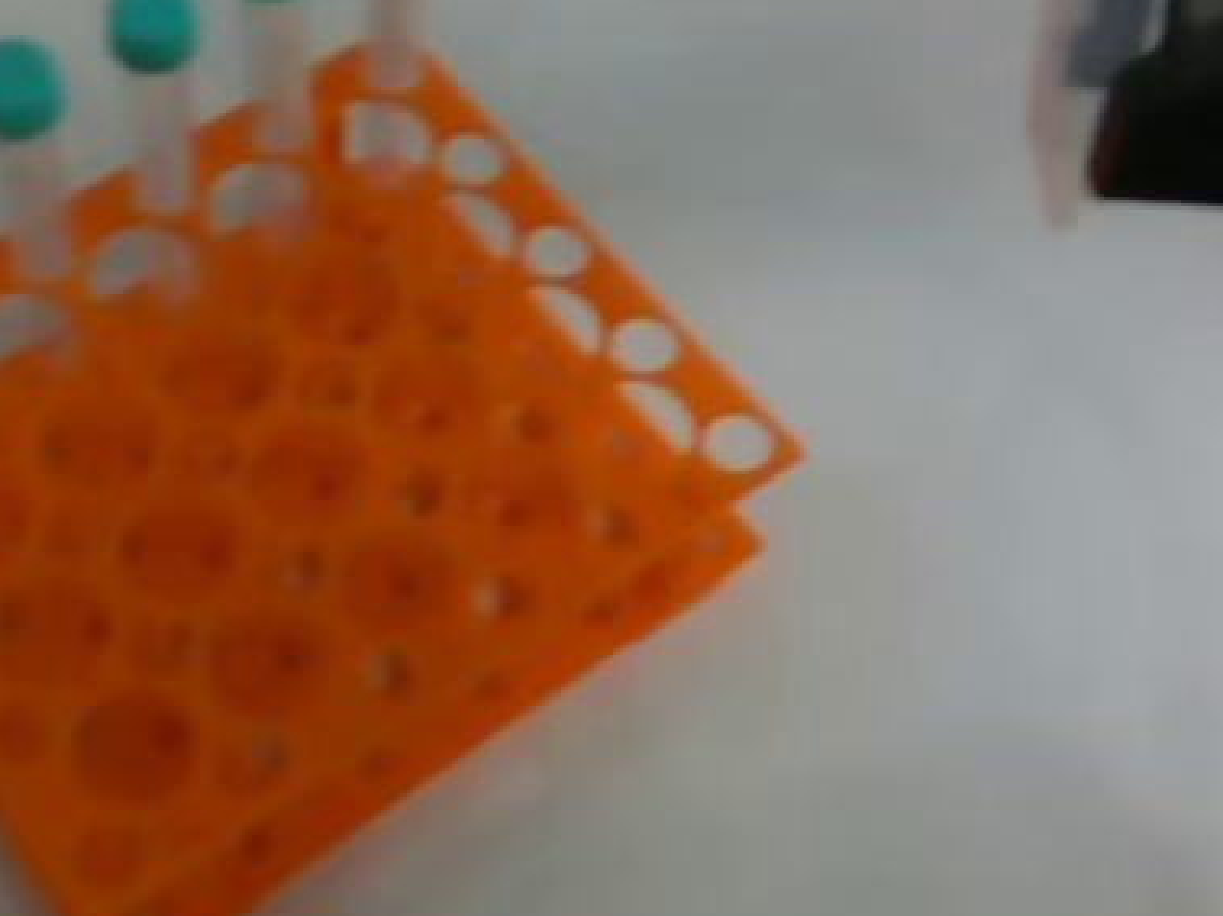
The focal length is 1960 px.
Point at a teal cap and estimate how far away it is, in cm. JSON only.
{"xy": [150, 8], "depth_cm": 45.4}
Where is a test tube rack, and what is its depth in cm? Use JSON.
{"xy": [230, 556], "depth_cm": 45.7}
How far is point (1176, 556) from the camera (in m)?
0.526
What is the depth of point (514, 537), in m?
0.474
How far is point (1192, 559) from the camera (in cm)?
52.5
